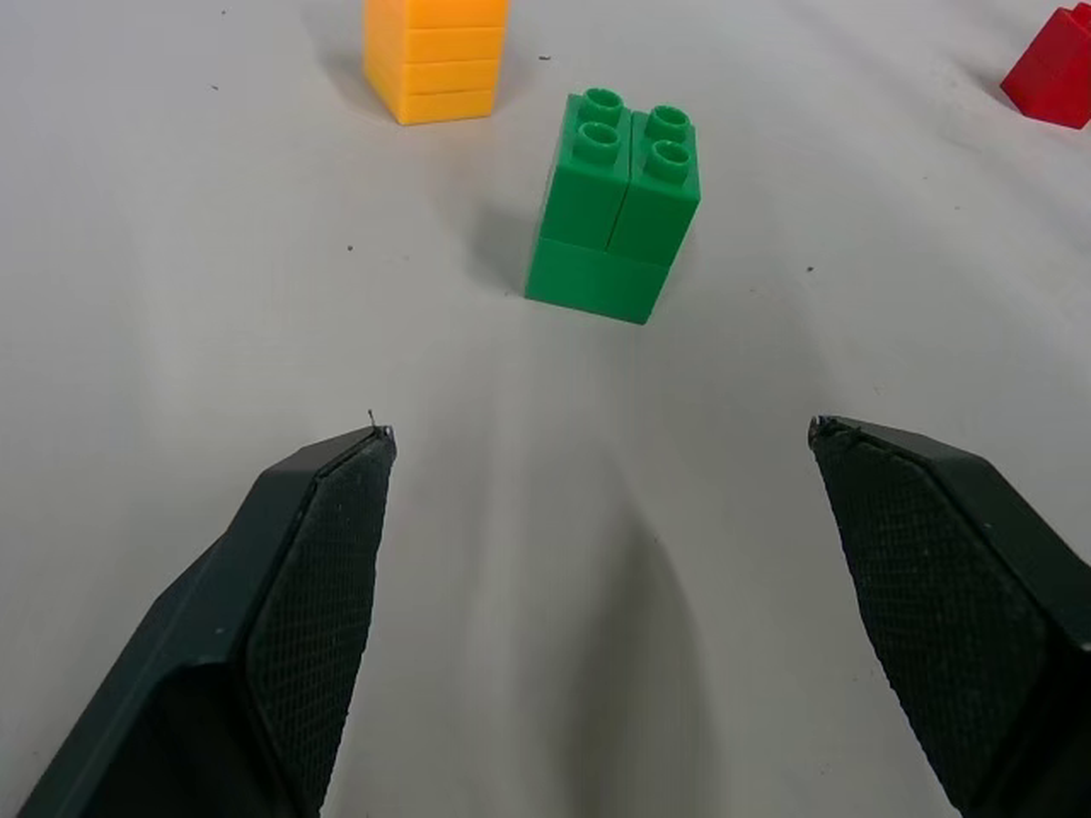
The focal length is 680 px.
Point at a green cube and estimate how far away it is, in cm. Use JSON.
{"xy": [660, 203], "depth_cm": 13.8}
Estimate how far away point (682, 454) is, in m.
0.14
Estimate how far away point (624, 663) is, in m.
0.11
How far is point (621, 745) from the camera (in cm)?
10.3
